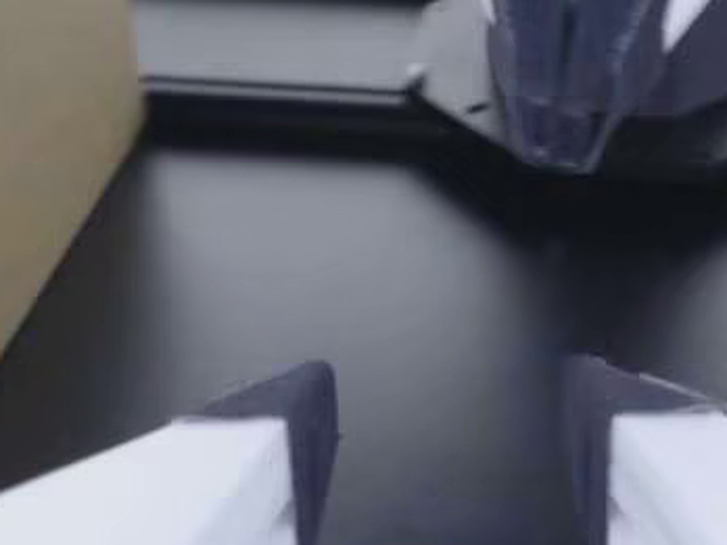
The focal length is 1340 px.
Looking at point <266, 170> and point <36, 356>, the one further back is point <266, 170>.
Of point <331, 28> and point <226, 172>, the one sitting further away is point <331, 28>.
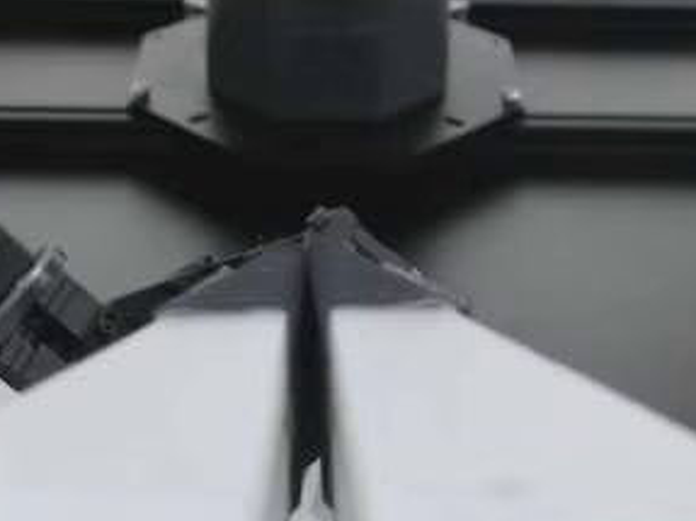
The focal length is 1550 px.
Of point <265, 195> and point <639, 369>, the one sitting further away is point <265, 195>.
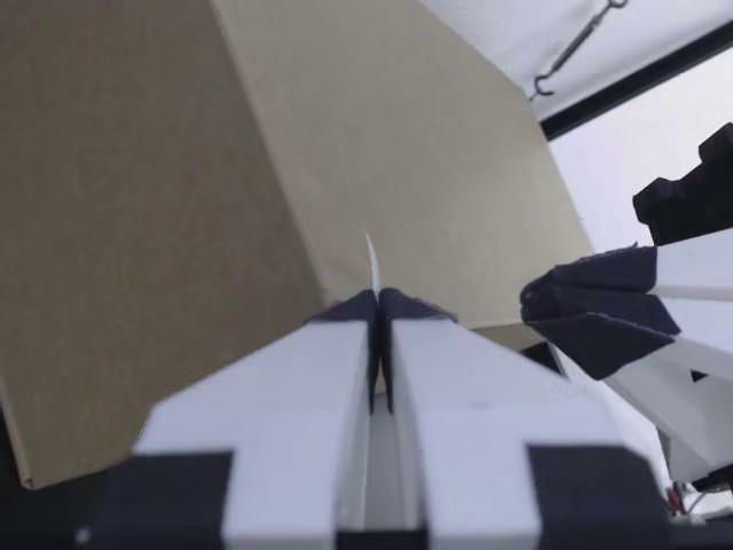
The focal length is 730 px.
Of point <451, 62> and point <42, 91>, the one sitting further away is point <451, 62>.
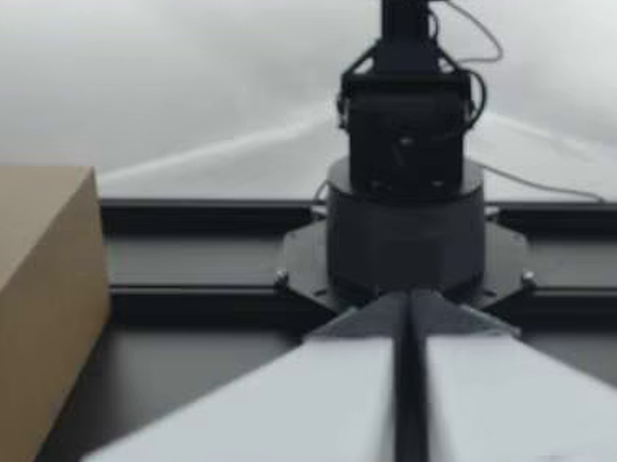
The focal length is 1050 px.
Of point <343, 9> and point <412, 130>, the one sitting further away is point <343, 9>.
